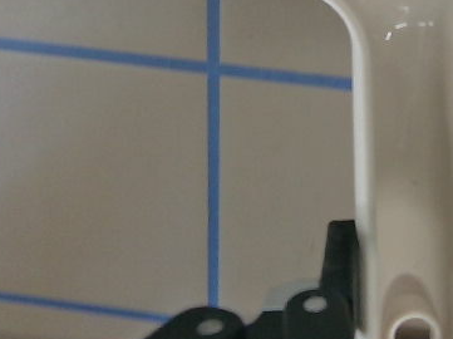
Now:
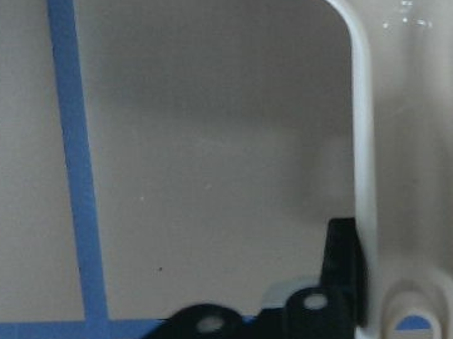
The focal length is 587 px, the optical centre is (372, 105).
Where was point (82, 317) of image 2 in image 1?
[204, 60]
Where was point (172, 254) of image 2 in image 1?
[257, 29]
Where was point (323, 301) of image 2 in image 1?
on the gripper
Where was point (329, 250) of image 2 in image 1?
on the gripper
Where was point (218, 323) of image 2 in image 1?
on the gripper
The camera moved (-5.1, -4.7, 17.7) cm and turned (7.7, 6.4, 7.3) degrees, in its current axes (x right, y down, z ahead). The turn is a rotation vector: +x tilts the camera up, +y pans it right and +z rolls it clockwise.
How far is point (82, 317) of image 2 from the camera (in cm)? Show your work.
In image 1: (204, 60)
Lens distortion: small
Without the rotation = (204, 60) rotated by (-7.7, -6.4, -7.3) degrees = (131, 166)
Disparity in y = 166 - 317 = -151 px
Pixels from centre = 166 - 105 = 61 px
Depth = (focal length · move down - pixels from centre · move ahead) / disparity = (587 · (-4.7) - 61 · 17.7) / (-151) = (-2758.9 - 1079.7) / (-151) = -3838.6 / (-151) = 25.4 cm
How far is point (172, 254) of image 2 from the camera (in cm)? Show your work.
In image 1: (257, 29)
Lens distortion: small
Without the rotation = (257, 29) rotated by (-7.7, -6.4, -7.3) degrees = (184, 127)
Disparity in y = 127 - 254 = -127 px
Pixels from centre = 127 - 105 = 22 px
Depth = (focal length · move down - pixels from centre · move ahead) / disparity = (587 · (-4.7) - 22 · 17.7) / (-127) = (-2758.9 - 389.4) / (-127) = -3148.3 / (-127) = 24.8 cm
